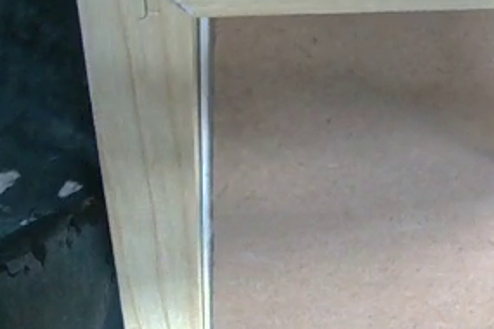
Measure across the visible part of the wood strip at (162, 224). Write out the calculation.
True size ≈ 1.8 cm
Edge pixels: (111, 231), (207, 218)
Size in the image = √((207 − 111)² + (231 − 218)²) = 97 px
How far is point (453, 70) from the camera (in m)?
0.141
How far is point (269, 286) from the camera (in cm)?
17.1
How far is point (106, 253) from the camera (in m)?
0.143
